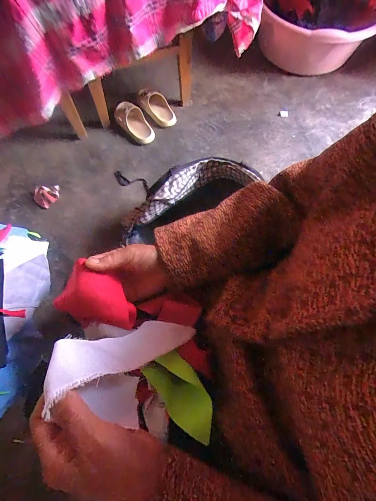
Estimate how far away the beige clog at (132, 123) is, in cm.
106.8
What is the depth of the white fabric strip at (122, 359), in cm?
28.6
